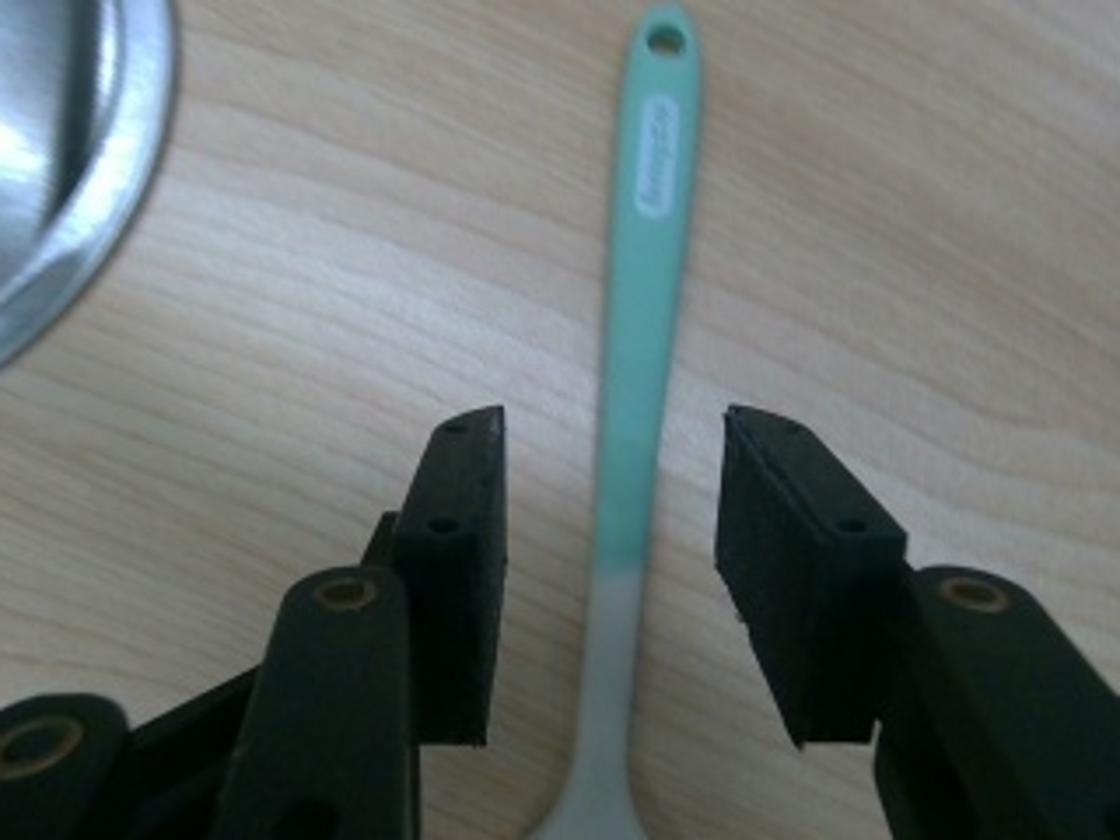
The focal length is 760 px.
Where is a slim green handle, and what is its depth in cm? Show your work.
Location: (663, 71)
Opposite edges: (609, 287), (675, 294)
Apparent span = √((675 - 609)² + (294 - 287)²) = 66 px
Physical span ≈ 1.3 cm
Depth = focal length · physical span / apparent span = 760 · 1.3 / 66 = 15.0 cm
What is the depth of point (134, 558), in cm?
13.9
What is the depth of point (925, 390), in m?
0.146
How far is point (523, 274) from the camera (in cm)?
14.7
